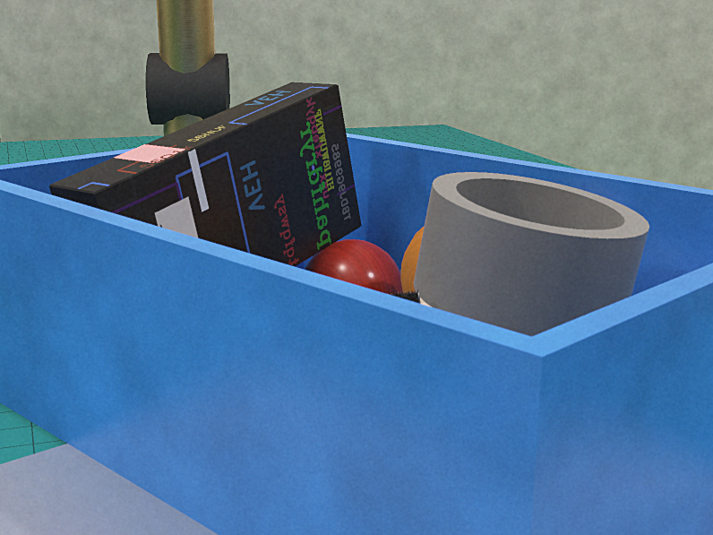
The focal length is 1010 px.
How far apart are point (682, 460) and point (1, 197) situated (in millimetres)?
337

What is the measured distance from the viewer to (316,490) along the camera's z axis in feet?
1.201

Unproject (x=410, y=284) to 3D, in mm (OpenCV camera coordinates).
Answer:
(29, 9, 534)

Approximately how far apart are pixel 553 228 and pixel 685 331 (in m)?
0.083

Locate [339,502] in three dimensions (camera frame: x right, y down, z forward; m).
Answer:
(-0.006, 0.083, 0.358)

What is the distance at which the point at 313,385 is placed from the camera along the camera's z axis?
0.356m

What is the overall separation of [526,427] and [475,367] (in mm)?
23

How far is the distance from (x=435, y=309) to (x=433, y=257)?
0.394 ft

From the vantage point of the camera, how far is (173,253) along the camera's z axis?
0.402 meters

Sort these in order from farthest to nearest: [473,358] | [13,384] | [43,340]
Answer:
[13,384] → [43,340] → [473,358]

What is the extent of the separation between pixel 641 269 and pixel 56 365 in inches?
11.95

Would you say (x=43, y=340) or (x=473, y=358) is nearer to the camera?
(x=473, y=358)

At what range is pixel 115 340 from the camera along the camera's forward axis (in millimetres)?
446

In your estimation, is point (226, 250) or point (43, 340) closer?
point (226, 250)

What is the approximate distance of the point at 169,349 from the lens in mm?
417

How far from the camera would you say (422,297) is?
0.450 m

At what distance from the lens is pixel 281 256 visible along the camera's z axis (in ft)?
1.912

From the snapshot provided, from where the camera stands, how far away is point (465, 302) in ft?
1.402

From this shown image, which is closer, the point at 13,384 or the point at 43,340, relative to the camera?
the point at 43,340

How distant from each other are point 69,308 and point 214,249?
0.114 m

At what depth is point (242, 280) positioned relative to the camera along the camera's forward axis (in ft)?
1.225

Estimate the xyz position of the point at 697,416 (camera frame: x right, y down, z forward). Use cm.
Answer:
(12.4, 5.4, 36.9)

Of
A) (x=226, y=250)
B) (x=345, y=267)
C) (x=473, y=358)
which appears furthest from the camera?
(x=345, y=267)
